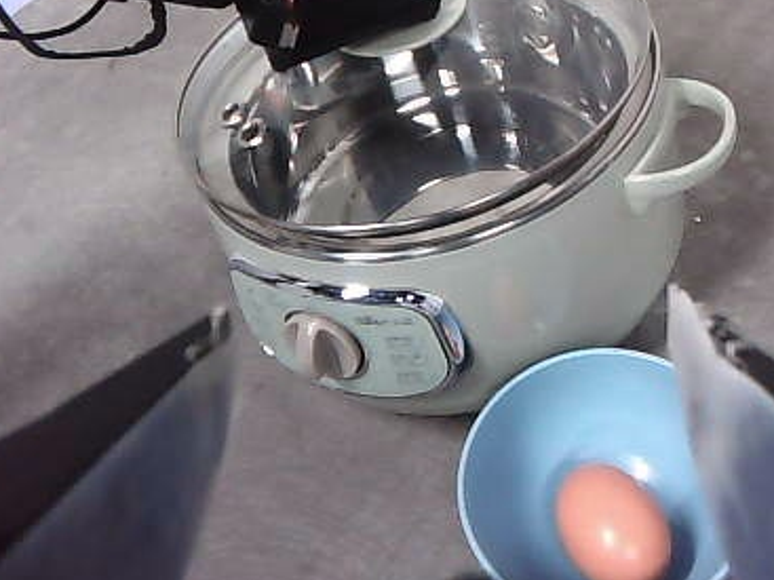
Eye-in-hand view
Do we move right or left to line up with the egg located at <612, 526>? Right
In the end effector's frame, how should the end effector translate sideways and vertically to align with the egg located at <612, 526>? Right: 2.4 in and down: 8.3 in
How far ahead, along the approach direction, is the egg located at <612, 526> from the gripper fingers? 7.5 in
